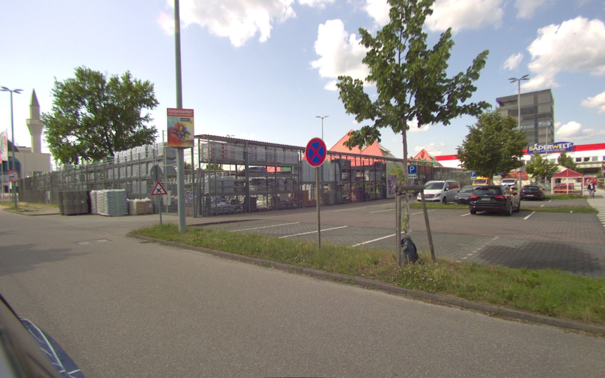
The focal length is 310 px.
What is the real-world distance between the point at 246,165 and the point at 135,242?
11504 mm

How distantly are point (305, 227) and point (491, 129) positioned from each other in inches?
537

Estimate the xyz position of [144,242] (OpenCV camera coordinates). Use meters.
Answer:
(-4.65, 1.59, 9.50)

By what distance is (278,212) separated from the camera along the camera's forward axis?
21.0 m

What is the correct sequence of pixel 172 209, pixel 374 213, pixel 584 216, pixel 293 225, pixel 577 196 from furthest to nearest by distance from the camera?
pixel 577 196, pixel 172 209, pixel 374 213, pixel 584 216, pixel 293 225

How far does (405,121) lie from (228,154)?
15.6 metres

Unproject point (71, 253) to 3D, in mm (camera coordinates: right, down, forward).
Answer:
(-5795, 1623, 8058)

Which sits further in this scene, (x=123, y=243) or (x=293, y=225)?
(x=293, y=225)

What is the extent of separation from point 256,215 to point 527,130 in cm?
1690

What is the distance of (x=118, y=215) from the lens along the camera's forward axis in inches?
791

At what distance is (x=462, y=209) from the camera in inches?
781

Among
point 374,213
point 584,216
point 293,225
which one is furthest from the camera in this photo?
point 374,213

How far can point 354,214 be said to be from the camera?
18.2 metres

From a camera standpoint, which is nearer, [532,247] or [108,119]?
[532,247]

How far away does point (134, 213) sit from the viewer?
20.1 meters

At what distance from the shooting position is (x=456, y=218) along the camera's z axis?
14.5m

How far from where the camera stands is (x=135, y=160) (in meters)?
24.2

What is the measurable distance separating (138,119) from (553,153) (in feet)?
295

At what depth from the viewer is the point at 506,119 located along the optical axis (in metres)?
18.8

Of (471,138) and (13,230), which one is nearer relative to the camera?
(13,230)

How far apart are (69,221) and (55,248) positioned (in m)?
10.8

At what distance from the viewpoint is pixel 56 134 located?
166ft

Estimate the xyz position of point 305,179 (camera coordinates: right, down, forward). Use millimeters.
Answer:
(637, -692, 25150)
